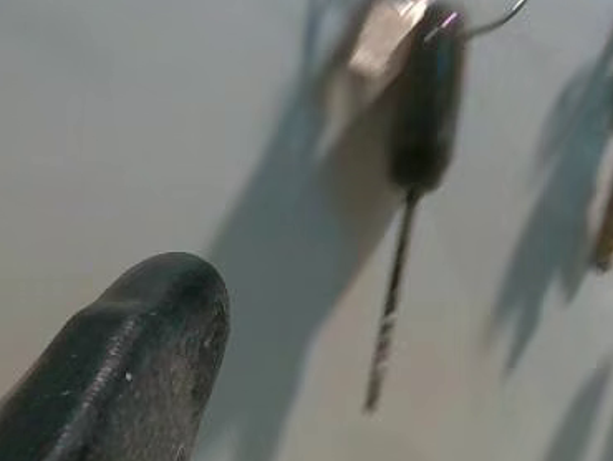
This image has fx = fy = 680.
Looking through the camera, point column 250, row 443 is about 14.9 cm away.
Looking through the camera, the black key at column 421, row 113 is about 11.0 cm away.
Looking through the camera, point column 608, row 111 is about 15.5 cm away.
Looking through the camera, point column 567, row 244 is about 16.4 cm away.
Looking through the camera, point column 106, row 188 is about 12.0 cm away.
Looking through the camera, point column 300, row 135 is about 13.0 cm away.
